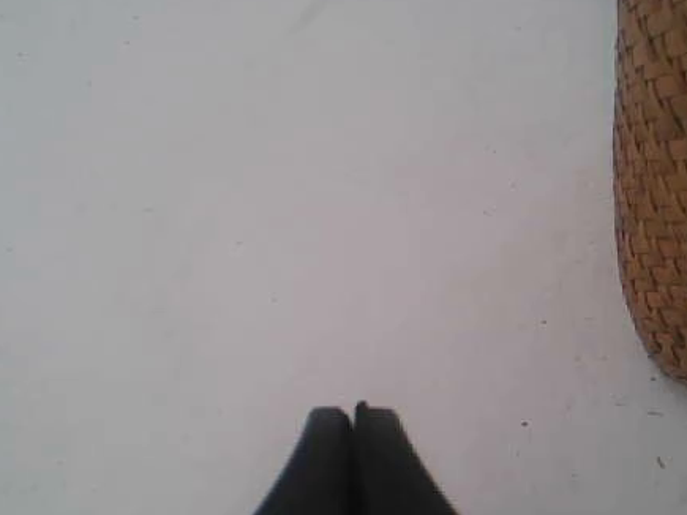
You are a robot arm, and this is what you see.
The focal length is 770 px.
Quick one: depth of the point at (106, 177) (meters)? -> 0.334 meters.
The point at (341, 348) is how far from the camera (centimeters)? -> 26.7 centimeters.
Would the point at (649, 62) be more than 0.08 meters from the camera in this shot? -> Yes.
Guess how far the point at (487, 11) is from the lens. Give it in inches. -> 16.0 inches.
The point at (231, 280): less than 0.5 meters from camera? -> Yes.
